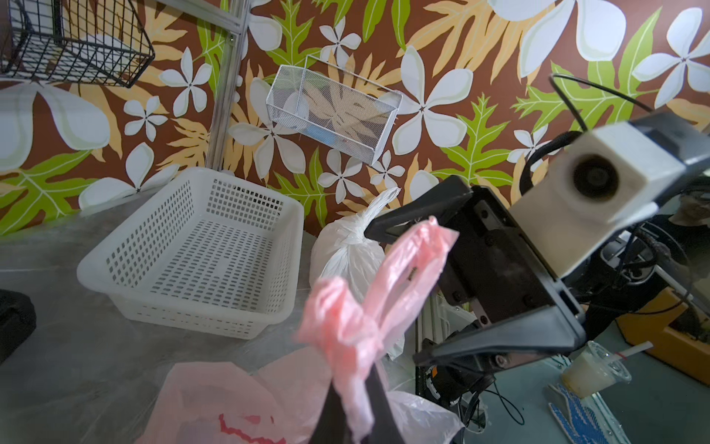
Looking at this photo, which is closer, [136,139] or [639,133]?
[639,133]

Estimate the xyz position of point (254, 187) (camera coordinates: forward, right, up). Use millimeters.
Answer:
(602, -239, 74)

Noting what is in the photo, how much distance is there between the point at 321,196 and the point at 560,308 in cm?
66.0

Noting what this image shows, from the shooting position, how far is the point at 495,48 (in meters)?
0.52

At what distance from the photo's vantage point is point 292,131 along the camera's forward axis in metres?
0.70

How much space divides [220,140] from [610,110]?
3.134 ft

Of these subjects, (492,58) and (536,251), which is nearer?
(536,251)

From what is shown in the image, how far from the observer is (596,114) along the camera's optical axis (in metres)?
0.51

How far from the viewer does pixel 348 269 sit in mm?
496

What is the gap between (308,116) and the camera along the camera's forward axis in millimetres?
676

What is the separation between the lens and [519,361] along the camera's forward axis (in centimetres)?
14.6

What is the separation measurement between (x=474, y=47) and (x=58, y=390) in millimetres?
828

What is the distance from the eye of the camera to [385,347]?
0.09 meters

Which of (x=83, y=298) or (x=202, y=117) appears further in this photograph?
(x=202, y=117)

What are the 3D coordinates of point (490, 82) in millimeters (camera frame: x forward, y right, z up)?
(539, 297, 279)

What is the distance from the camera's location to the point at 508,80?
1.738ft

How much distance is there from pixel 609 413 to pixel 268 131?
3.883ft

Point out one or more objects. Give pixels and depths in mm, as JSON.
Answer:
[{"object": "white bag", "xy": [346, 246], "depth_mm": 515}, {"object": "basket", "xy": [193, 250], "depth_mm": 505}]
